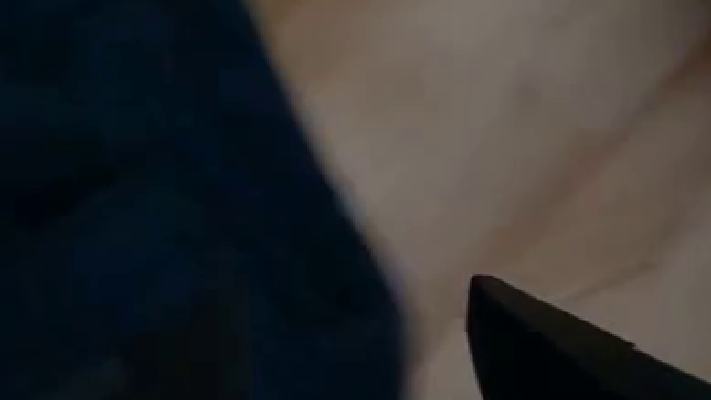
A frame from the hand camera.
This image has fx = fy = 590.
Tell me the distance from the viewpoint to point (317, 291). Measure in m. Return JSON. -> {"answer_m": 0.188}
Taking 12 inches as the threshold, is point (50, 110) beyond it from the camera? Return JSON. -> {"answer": false}
